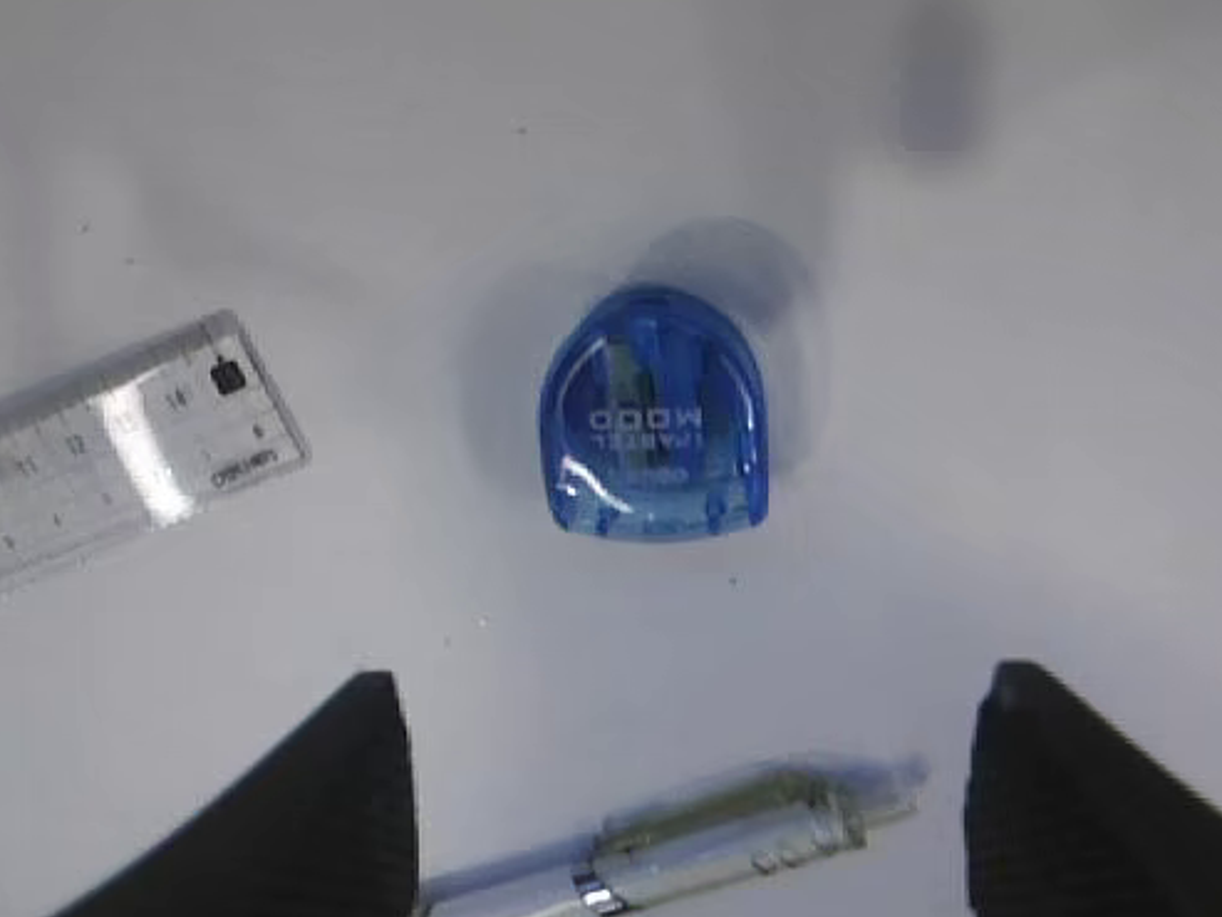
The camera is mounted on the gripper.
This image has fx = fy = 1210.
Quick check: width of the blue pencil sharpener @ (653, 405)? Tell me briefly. The blue pencil sharpener @ (653, 405) is roughly 3.6 cm across.
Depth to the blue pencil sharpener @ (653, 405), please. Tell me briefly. The depth at the blue pencil sharpener @ (653, 405) is 18.9 cm.
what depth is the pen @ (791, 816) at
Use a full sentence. From the look of it, the pen @ (791, 816) is 21.9 cm from the camera.
